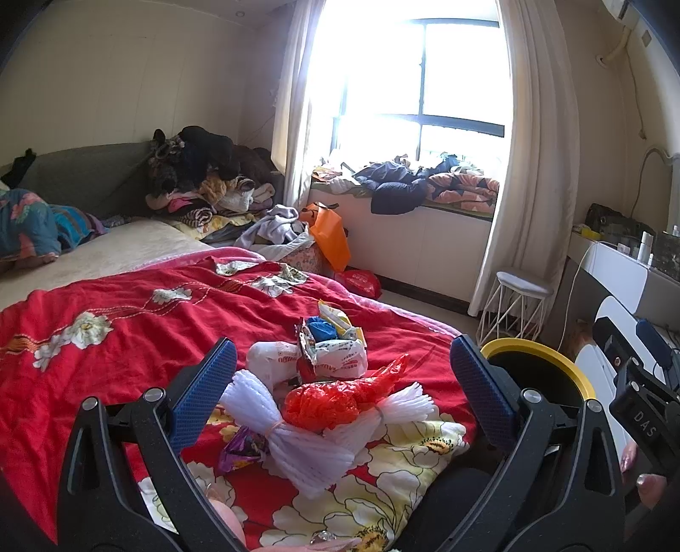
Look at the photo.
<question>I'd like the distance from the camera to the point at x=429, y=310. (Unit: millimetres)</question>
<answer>Roughly 1682 mm.</answer>
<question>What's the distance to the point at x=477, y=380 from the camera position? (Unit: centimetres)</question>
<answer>Roughly 8.2 cm.</answer>
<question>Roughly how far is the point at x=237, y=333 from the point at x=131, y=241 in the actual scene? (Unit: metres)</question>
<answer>Roughly 1.056 m.</answer>
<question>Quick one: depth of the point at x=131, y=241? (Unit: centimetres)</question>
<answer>Roughly 98.1 cm.</answer>
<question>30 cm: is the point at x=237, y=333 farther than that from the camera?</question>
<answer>Yes.</answer>
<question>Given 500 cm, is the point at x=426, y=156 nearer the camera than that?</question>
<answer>Yes.</answer>
